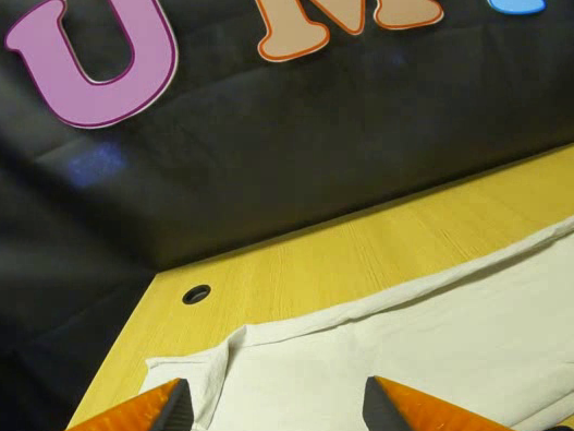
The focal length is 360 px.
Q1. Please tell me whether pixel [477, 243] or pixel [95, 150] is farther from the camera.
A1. Pixel [95, 150].

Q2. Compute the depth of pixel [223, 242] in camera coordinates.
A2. 0.634 metres.

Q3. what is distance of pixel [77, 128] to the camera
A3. 0.485 metres.

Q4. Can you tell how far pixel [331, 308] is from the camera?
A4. 0.380 metres.

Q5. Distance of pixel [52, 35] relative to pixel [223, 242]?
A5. 0.526 metres.

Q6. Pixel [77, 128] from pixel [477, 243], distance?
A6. 0.637 metres.

